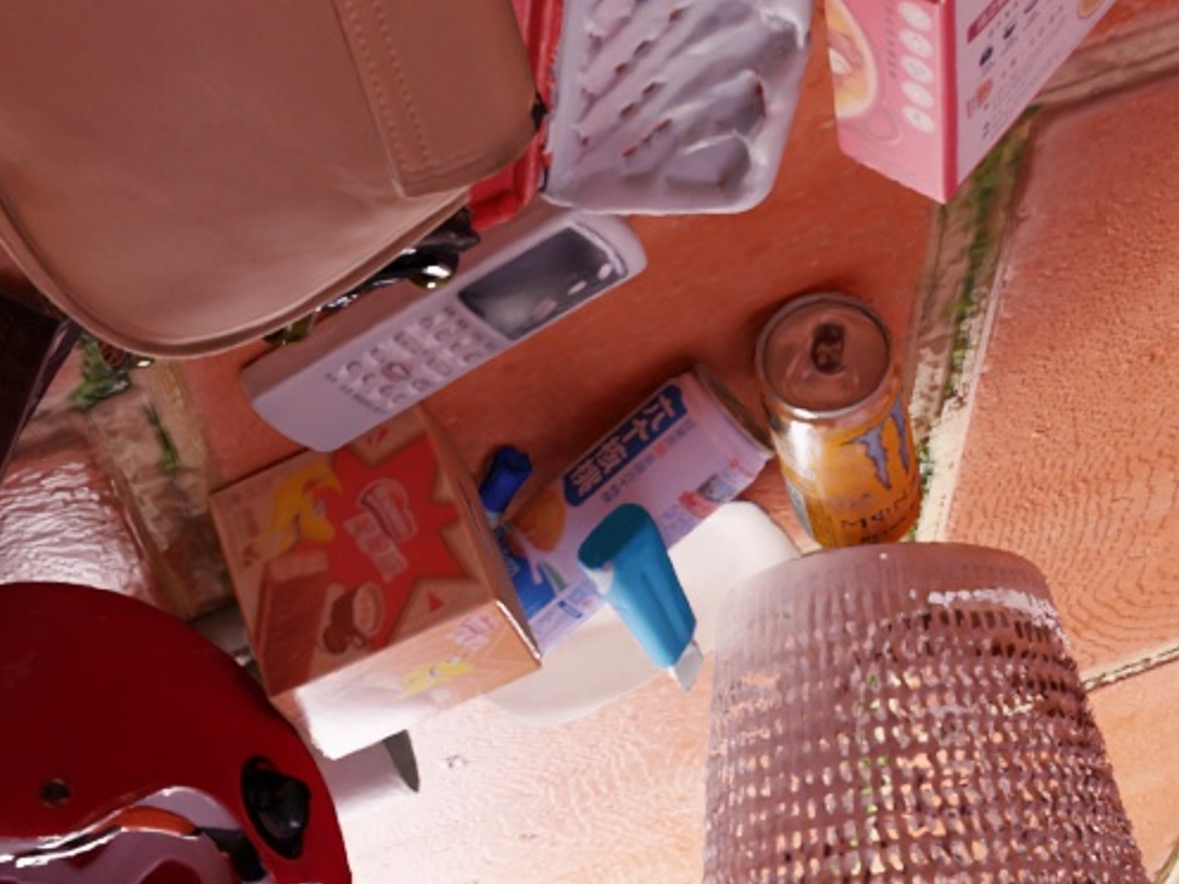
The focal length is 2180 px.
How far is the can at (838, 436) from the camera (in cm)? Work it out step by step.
Edge pixels: (812, 292), (865, 543)
True span parallel to the image plane: about 10.8 cm
Apparent span = sqrt((865 - 812)^2 + (543 - 292)^2) = 257 px
Depth = focal length * true span / apparent span = 2180 * 10.8 / 257 = 91.6 cm
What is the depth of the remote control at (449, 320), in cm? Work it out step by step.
Edge pixels: (265, 422), (623, 218)
True span parallel to the image plane: about 14.8 cm
Apparent span = sqrt((623 - 265)^2 + (422 - 218)^2) = 412 px
Depth = focal length * true span / apparent span = 2180 * 14.8 / 412 = 78.3 cm
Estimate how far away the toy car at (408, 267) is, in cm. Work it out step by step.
Edge pixels: (106, 369), (479, 238)
True span parallel to the image plane: about 12.0 cm
Apparent span = sqrt((479 - 106)^2 + (369 - 238)^2) = 395 px
Depth = focal length * true span / apparent span = 2180 * 12.0 / 395 = 66.2 cm
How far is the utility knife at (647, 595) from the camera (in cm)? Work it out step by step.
Edge pixels: (598, 523), (702, 664)
True span parallel to the image plane: about 7.3 cm
Apparent span = sqrt((702 - 598)^2 + (664 - 523)^2) = 175 px
Depth = focal length * true span / apparent span = 2180 * 7.3 / 175 = 90.9 cm
